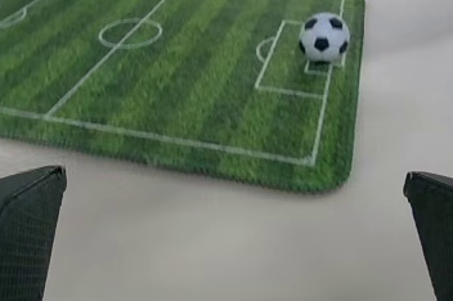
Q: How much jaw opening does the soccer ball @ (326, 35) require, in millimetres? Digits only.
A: 22
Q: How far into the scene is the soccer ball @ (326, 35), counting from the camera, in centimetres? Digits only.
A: 22.7
